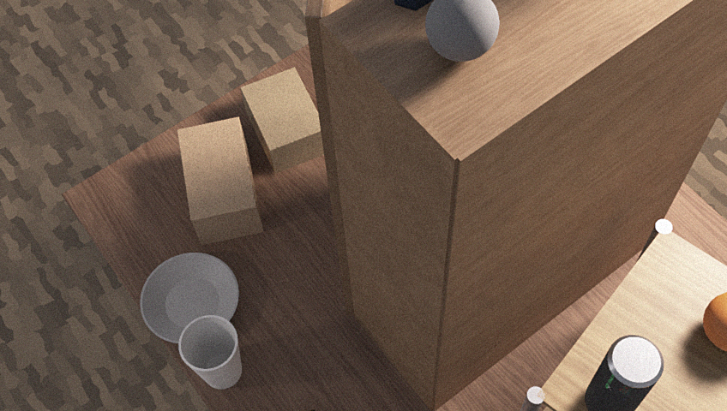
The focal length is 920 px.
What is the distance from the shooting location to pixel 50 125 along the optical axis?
2.515 meters

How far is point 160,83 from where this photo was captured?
2570mm

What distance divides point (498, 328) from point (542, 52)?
1.622ft

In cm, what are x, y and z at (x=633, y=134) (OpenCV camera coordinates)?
(26.9, -7.0, 91.7)

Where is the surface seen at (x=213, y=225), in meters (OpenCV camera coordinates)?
(-0.218, 0.029, 1.346)

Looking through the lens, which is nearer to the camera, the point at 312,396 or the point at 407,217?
the point at 407,217

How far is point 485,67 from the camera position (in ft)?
2.384

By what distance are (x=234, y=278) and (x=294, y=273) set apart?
0.292 ft

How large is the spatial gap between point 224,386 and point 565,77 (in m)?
0.737

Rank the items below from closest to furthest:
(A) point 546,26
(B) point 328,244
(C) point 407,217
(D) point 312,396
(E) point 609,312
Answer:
(A) point 546,26 → (C) point 407,217 → (E) point 609,312 → (D) point 312,396 → (B) point 328,244

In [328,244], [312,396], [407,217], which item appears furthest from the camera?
[328,244]

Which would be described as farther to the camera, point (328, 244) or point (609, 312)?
point (328, 244)

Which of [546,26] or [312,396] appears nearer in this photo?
[546,26]

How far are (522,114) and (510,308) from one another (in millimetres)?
452

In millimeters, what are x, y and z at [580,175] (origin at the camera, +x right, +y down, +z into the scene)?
(213, -29, 903)

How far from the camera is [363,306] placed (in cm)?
123.3

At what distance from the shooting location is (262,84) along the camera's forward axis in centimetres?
144.5

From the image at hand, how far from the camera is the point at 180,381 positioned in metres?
2.151

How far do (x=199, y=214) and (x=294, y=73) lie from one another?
0.938ft

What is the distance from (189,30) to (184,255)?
1445 millimetres

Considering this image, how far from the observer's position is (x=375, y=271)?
1.072 meters

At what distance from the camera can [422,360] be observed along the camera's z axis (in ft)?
3.717

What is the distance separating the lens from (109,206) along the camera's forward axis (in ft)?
4.686
